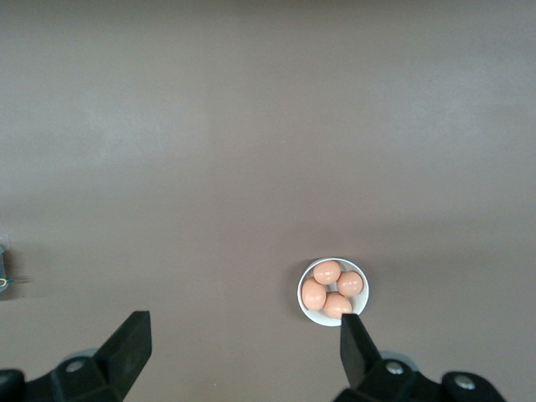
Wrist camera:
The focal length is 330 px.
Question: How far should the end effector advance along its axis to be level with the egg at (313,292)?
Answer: 35.9 centimeters.

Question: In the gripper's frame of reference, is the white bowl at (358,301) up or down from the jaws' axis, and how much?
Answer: Go 15.0 centimeters down.

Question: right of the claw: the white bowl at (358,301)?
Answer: yes

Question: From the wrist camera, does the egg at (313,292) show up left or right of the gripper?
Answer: From what I can see, right.

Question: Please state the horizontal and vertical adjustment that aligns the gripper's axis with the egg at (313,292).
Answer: The gripper should go 8.6 centimeters right and 13.2 centimeters down.

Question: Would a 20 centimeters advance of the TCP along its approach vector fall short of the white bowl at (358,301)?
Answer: yes

